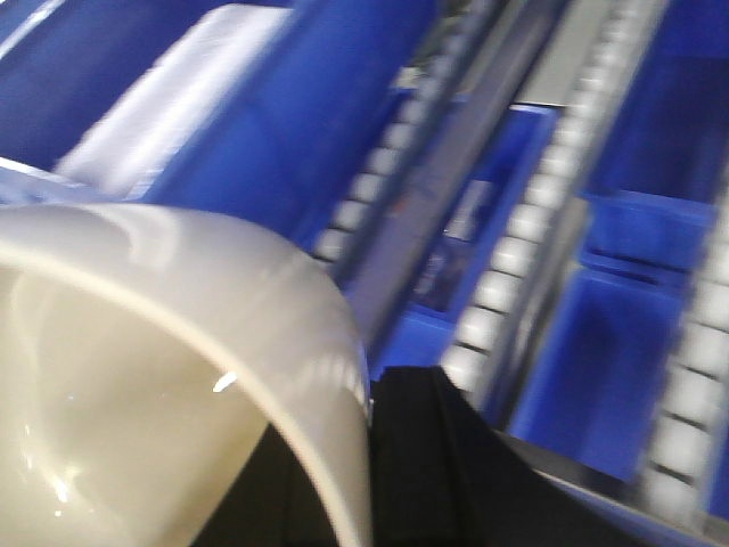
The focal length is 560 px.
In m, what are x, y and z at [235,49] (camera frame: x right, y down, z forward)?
(-0.135, -0.213, 0.583)

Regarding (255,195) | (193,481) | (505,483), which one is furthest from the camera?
(255,195)

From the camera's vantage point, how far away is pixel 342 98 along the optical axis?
0.56m

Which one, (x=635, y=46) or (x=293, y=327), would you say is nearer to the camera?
(x=293, y=327)

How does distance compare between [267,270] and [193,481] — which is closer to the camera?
[267,270]

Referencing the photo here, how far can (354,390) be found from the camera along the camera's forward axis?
10.0 centimetres

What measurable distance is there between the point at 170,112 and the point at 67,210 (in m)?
0.50

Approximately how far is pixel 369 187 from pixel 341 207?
0.124 feet

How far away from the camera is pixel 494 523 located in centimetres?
6.5

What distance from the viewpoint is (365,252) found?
1.656ft

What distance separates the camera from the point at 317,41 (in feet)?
1.66

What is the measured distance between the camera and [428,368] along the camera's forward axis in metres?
0.11

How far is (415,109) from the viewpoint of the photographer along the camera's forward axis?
610 mm

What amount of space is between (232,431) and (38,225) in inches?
3.06

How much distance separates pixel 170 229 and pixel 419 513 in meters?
0.06

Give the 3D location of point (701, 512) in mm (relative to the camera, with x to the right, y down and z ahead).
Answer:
(193, 148, 326)

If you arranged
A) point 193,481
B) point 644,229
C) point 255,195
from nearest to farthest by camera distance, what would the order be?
point 193,481 → point 255,195 → point 644,229

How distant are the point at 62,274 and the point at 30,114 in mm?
638

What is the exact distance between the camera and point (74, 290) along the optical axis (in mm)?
143

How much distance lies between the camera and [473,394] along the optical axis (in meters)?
0.42

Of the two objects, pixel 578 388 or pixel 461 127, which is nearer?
pixel 461 127

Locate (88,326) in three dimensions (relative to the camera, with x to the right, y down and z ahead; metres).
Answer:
(-0.070, 0.018, 0.143)

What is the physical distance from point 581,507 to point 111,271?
2.66 inches
